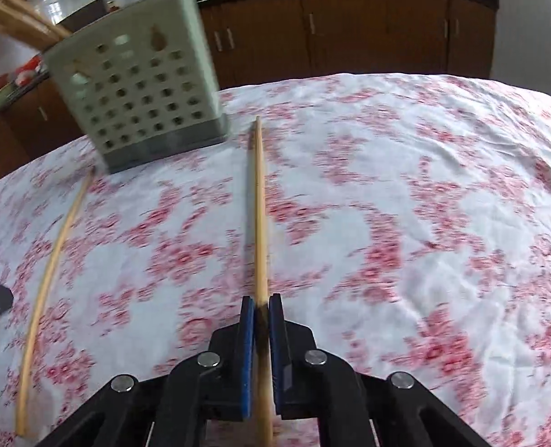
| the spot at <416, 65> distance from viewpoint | 46 in. |
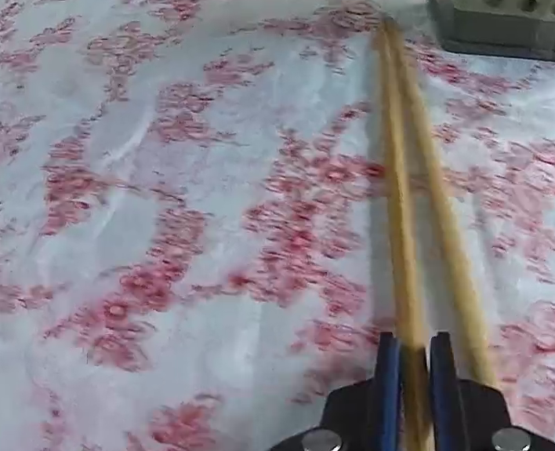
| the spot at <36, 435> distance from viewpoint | 5 in. |
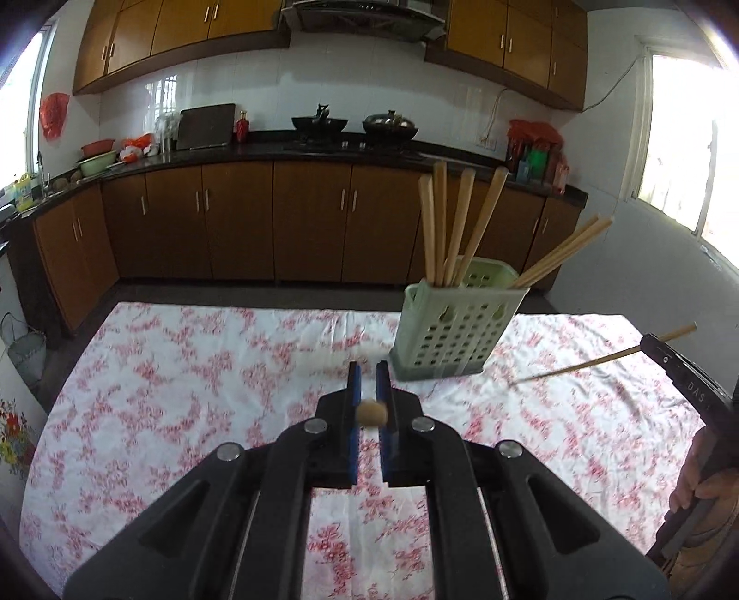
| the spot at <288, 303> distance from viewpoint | 58 in. |
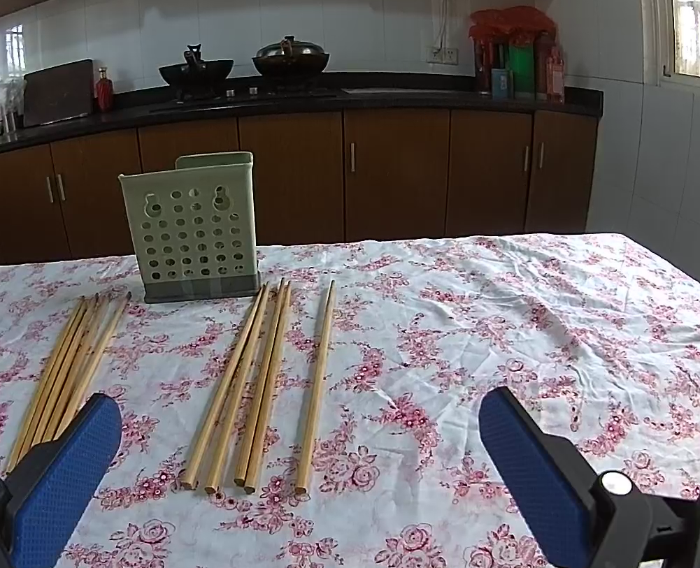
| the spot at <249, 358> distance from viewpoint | 13 in. |
